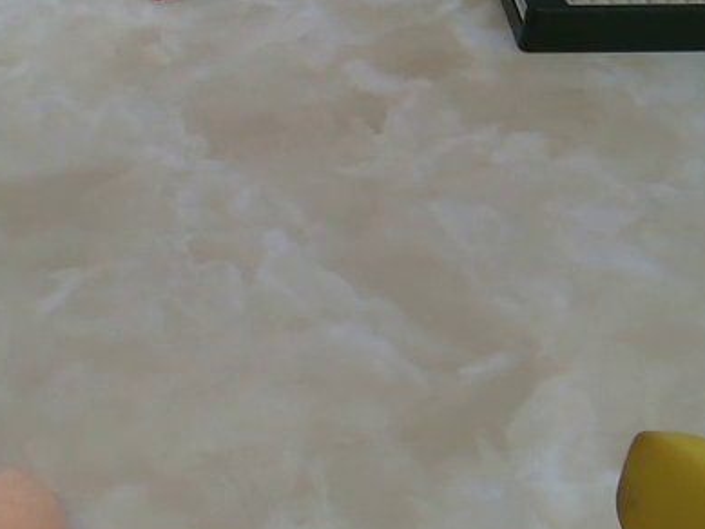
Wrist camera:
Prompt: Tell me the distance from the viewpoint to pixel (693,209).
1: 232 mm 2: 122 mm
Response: 1: 232 mm

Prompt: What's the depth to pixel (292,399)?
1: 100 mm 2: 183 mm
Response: 2: 183 mm

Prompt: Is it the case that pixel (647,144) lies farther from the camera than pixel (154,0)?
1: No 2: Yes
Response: 1: No

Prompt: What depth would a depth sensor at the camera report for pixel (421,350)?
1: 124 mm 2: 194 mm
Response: 2: 194 mm

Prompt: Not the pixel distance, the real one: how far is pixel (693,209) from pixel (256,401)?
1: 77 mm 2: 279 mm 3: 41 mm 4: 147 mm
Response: 4: 147 mm

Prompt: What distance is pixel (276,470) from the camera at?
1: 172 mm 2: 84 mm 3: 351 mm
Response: 1: 172 mm

